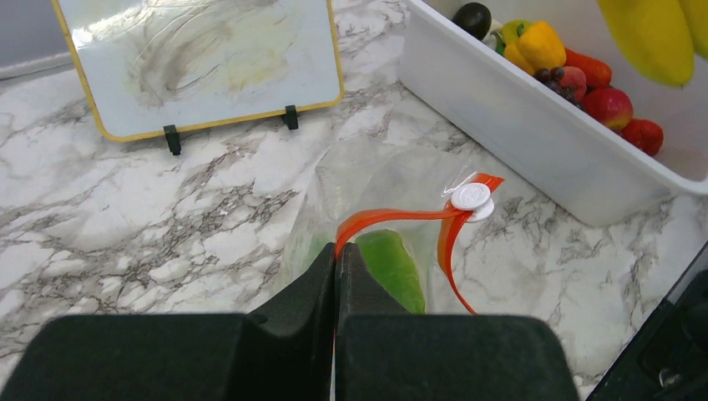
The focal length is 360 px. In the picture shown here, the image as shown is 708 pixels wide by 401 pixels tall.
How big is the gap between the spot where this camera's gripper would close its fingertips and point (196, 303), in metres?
0.280

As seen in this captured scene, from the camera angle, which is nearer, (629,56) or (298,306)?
(298,306)

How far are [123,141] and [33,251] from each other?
0.145 m

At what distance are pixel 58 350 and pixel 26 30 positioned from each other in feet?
2.075

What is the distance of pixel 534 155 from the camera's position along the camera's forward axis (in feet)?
1.528

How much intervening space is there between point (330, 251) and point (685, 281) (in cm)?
57.2

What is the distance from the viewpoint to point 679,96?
54.3 cm

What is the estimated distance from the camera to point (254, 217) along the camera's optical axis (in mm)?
423

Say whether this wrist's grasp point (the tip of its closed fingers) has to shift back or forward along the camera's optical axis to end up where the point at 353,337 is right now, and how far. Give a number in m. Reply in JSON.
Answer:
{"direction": "back", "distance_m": 0.116}

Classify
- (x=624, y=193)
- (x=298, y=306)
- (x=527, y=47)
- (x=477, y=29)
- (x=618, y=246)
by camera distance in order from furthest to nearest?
(x=477, y=29) → (x=527, y=47) → (x=618, y=246) → (x=624, y=193) → (x=298, y=306)

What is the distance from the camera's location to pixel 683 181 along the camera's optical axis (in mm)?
358

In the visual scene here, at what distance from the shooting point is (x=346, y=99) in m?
0.540

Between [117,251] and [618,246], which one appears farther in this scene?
[618,246]

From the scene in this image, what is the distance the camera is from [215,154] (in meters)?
0.456

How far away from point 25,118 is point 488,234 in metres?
0.593

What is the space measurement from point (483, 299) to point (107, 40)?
1.674ft

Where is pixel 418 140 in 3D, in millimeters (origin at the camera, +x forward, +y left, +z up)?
(522, -88, 93)

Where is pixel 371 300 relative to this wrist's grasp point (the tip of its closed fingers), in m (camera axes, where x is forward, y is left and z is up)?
(-0.063, -0.011, -0.004)

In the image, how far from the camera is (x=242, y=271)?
390 mm

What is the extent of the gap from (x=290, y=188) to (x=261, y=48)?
17.7 centimetres

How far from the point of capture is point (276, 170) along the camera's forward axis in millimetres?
460

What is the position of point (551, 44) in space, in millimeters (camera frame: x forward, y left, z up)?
(543, -294, 243)

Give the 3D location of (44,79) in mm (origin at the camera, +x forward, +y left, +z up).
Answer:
(472, 412, 165)

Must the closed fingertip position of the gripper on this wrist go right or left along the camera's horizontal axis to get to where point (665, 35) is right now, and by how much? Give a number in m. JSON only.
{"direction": "right", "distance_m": 0.204}

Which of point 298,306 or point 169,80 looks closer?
point 298,306

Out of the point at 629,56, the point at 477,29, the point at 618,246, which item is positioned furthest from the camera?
the point at 477,29

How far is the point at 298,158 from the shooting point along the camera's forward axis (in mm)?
475
